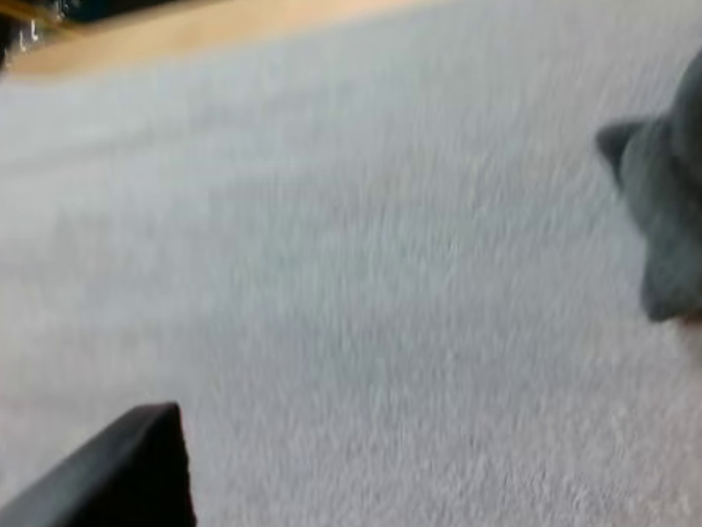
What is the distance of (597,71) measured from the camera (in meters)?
0.534

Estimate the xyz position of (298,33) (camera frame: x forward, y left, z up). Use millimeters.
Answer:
(704, 38, 168)

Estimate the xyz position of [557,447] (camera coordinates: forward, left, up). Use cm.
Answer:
(43.0, -9.3, -8.3)

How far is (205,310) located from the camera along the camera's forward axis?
1.980 feet

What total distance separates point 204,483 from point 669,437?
25.1cm

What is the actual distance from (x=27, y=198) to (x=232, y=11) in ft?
0.713

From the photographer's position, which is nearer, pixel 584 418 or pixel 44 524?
pixel 44 524

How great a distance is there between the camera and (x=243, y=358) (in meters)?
0.564

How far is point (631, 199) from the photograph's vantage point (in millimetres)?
390

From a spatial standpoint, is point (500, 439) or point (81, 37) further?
point (81, 37)

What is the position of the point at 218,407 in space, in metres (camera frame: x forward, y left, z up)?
(0.553, 0.075, -0.082)

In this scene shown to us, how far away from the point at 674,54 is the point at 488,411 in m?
0.221

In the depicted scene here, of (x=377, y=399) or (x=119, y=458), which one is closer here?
(x=119, y=458)

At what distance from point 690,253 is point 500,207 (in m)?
0.159

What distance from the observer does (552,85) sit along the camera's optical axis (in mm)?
547

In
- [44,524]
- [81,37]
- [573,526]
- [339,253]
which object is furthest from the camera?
[81,37]

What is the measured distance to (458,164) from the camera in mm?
553

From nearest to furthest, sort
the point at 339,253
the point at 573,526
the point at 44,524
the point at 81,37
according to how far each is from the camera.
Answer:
1. the point at 44,524
2. the point at 573,526
3. the point at 339,253
4. the point at 81,37

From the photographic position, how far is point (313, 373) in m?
0.530

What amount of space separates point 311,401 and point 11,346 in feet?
0.886

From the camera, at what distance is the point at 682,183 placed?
1.270 ft

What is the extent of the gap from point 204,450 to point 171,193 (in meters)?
0.214

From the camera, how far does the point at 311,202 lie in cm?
60.4
